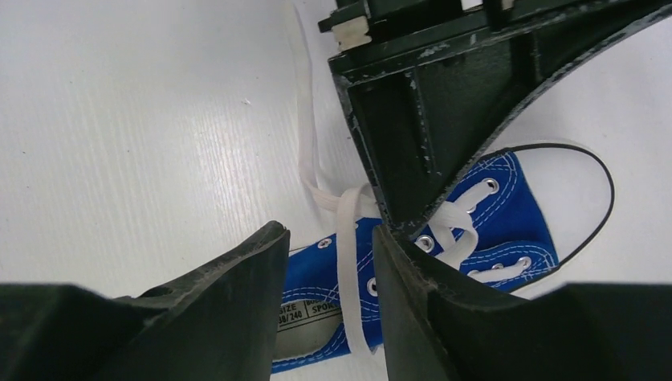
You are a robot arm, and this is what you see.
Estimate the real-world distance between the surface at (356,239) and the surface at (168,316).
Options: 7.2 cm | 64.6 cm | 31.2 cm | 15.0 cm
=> 15.0 cm
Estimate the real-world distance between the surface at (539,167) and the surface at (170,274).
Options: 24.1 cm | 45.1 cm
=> 24.1 cm
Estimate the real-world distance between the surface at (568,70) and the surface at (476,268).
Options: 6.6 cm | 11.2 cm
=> 11.2 cm
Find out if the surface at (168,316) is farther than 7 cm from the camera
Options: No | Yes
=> No
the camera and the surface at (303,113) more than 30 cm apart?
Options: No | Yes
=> No
